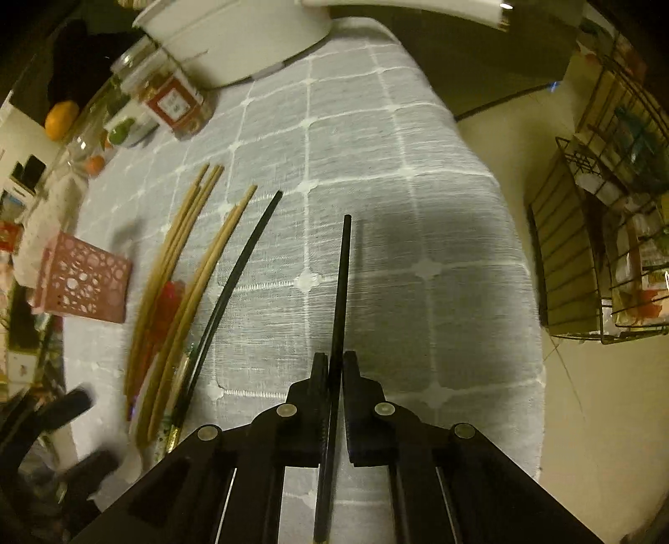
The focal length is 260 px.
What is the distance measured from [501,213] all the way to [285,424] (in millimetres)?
167

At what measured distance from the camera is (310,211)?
166 millimetres

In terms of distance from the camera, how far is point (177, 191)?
0.208 meters

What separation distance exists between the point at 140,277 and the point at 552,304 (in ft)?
1.888

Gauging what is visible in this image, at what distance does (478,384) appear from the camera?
11.9 cm

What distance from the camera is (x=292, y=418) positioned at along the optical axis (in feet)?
0.229

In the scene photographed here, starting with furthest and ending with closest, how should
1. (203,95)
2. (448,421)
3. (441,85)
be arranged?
(441,85) → (203,95) → (448,421)

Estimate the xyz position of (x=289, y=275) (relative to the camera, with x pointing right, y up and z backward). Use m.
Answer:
(-0.030, 0.011, -0.160)

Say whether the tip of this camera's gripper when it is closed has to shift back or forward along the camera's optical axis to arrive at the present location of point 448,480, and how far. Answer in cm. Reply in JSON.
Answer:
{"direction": "back", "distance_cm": 7.4}

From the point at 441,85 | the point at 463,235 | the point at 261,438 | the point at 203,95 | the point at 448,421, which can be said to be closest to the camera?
the point at 261,438

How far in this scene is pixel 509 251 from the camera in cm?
13.0

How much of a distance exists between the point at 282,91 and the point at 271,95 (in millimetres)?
12

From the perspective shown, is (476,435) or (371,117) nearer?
(476,435)

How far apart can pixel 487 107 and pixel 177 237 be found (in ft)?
2.568

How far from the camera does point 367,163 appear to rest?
16.3cm

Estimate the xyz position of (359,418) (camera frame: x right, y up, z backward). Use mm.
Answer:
(7, -39, -73)

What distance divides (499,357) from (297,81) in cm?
30.2

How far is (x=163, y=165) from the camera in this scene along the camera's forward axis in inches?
8.94

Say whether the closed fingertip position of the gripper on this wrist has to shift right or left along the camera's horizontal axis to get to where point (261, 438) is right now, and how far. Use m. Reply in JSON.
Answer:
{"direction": "left", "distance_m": 0.021}

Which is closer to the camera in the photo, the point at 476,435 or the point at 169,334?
the point at 476,435

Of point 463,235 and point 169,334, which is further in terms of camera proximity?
point 169,334

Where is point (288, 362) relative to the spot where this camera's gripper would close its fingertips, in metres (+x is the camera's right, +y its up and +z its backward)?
(-0.030, -0.004, -0.019)

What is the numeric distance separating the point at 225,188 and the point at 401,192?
0.142 metres

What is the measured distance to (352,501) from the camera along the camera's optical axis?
118mm

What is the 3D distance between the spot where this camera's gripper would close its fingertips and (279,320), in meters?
0.049

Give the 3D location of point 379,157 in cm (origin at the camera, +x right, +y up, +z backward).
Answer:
(3.0, 9.6, -16.1)

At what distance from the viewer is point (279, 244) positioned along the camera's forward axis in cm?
16.6
